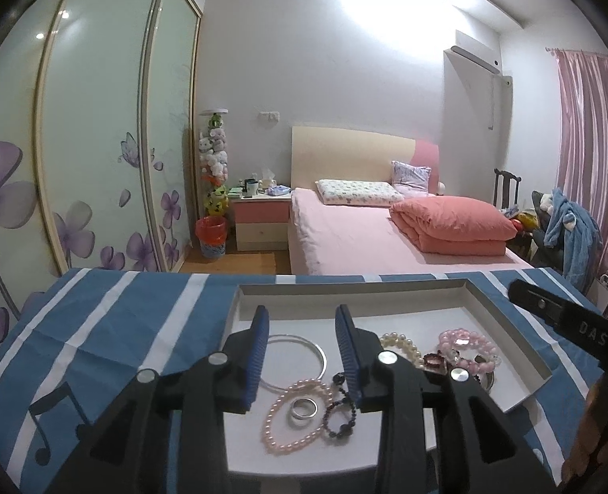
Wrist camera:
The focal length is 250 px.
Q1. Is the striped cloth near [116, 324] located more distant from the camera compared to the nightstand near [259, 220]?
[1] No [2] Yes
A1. [1] No

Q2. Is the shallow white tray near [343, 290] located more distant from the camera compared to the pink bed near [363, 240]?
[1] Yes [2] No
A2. [2] No

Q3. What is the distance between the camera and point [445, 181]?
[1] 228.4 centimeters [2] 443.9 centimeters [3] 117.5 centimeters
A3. [1] 228.4 centimeters

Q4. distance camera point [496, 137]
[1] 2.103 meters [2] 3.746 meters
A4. [1] 2.103 meters

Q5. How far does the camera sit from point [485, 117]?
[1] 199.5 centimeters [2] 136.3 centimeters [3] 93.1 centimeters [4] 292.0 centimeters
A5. [1] 199.5 centimeters

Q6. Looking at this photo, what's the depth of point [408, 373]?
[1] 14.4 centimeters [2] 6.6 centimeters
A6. [2] 6.6 centimeters

